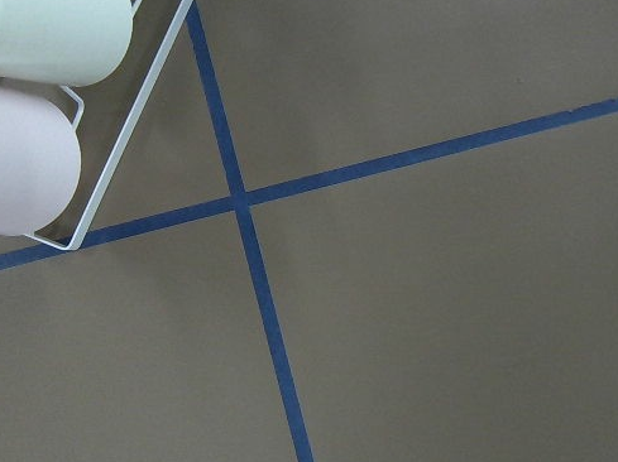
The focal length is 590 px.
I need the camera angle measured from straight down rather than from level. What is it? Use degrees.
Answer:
3 degrees
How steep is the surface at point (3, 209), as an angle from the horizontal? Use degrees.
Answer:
77 degrees
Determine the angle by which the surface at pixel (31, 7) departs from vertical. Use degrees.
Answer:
21 degrees
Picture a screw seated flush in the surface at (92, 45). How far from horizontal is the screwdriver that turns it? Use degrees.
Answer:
14 degrees
